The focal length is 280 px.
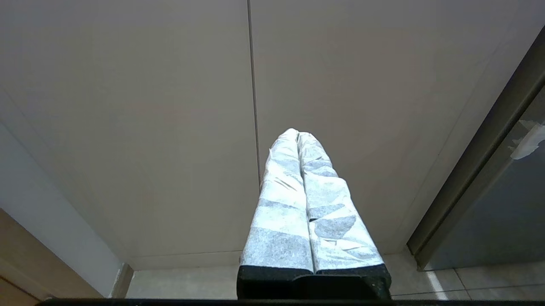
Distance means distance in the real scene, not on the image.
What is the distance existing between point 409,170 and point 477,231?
12.52 inches

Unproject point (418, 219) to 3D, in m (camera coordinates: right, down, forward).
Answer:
(0.555, 0.240, 1.052)

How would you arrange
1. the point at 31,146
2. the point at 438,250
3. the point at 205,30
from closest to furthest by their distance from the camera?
1. the point at 205,30
2. the point at 31,146
3. the point at 438,250

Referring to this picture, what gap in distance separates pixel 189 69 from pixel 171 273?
920 millimetres

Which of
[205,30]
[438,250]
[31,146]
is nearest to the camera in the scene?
[205,30]

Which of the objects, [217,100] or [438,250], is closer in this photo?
[217,100]

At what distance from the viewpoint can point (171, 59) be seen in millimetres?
582

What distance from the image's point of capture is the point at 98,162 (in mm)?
764

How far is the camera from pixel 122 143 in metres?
0.726

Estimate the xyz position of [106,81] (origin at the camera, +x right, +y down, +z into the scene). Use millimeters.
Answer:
(-369, -167, 607)

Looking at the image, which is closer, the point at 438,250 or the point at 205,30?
the point at 205,30

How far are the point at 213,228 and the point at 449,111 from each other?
32.42 inches

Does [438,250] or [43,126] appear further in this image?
[438,250]

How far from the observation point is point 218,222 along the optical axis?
38.74 inches

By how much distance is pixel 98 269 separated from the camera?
39.35 inches

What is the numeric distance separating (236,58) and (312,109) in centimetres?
21.9

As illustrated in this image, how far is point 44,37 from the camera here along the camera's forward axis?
53.9cm

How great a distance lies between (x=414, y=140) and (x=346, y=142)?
192 millimetres

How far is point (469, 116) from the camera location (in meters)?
0.718

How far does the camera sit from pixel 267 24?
546 millimetres

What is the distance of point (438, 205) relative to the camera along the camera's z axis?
3.116 ft

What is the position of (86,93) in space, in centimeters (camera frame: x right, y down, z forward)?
(-42.4, -14.6, 62.4)

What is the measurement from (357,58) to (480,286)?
1.022 m
